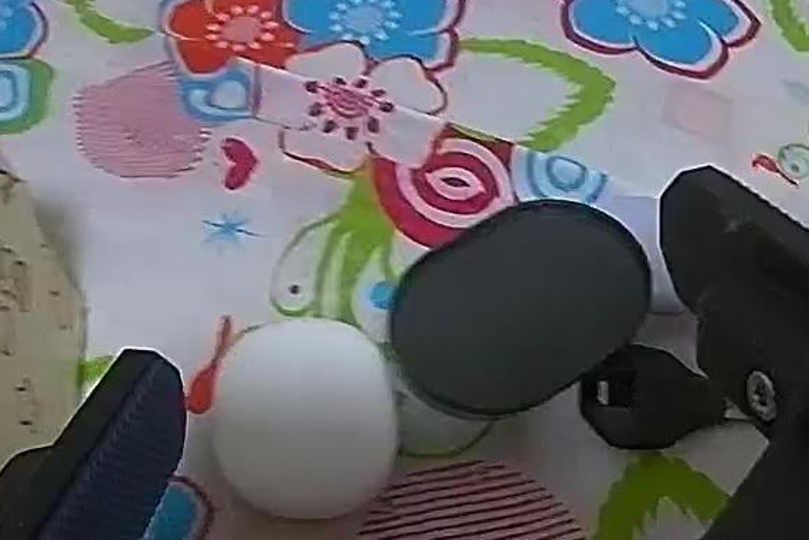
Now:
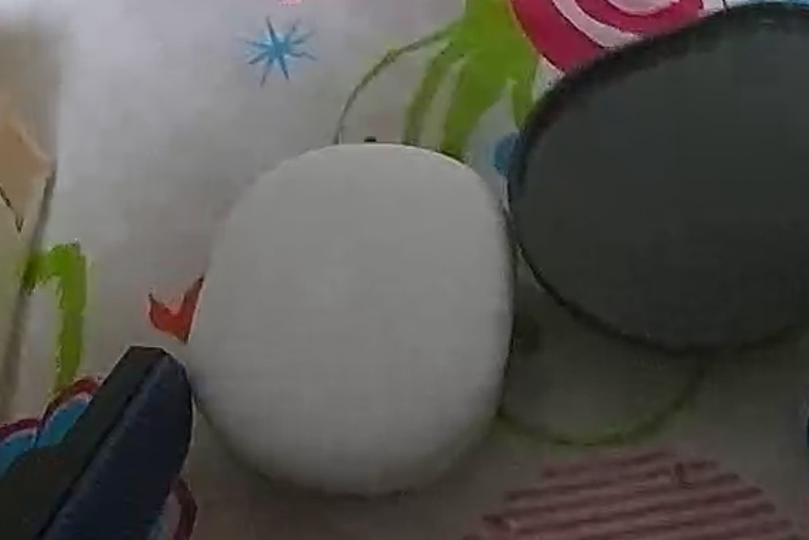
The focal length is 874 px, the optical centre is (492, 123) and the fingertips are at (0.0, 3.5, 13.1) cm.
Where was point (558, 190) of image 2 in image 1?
[417, 321]
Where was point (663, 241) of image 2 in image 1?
[469, 345]
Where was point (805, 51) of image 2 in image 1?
[559, 230]
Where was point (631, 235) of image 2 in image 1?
[451, 342]
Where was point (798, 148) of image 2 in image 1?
[545, 289]
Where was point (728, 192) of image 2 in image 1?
[505, 316]
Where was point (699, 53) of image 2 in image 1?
[496, 231]
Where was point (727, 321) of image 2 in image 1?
[516, 394]
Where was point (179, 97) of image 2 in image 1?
[164, 259]
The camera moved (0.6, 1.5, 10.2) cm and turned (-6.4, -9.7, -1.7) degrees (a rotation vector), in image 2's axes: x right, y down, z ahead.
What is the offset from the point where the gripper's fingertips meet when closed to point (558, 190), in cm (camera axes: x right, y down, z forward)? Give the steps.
Match in image 1: (417, 321)
Lens distortion: too large to triangulate
Depth ≈ 13.0 cm
Right of the camera = (x − centre x) × depth ÷ focal length = (558 − 492) × 13.0 ÷ 874 = 1.0 cm
Down from the camera = (y − centre y) × depth ÷ focal length = (190 − 123) × 13.0 ÷ 874 = 1.0 cm
From the fingertips = (right, down, depth) − fingertips = (1.0, 1.0, 13.0) − (0.0, 3.5, 13.1) = (1.0, -2.5, -0.1) cm
Between the fingers? no
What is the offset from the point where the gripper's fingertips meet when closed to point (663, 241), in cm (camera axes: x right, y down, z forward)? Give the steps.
Match in image 1: (469, 345)
Lens distortion: too large to triangulate
Depth ≈ 12.3 cm
Right of the camera = (x − centre x) × depth ÷ focal length = (663 − 492) × 12.3 ÷ 874 = 2.4 cm
Down from the camera = (y − centre y) × depth ÷ focal length = (241 − 123) × 12.3 ÷ 874 = 1.7 cm
From the fingertips = (right, down, depth) − fingertips = (2.4, 1.7, 12.3) − (0.0, 3.5, 13.1) = (2.4, -1.8, -0.8) cm
Between the fingers? no
